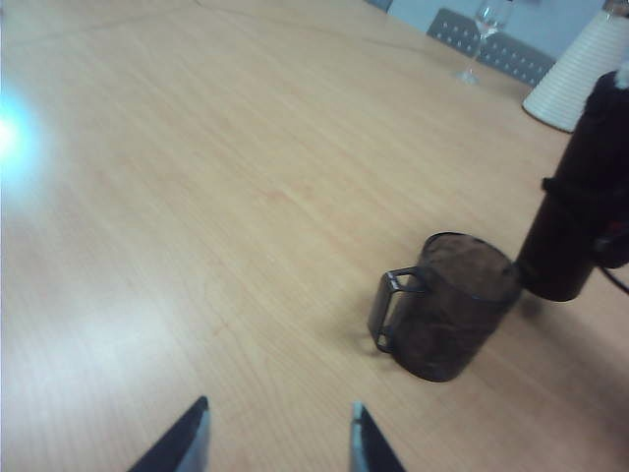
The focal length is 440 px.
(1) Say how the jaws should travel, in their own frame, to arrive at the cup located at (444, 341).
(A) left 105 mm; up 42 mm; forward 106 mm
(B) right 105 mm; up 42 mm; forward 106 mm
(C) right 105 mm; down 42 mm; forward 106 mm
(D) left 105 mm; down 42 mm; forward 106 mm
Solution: C
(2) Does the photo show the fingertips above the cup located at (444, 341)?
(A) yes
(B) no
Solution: B
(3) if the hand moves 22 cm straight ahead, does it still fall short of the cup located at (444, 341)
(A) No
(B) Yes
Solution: A
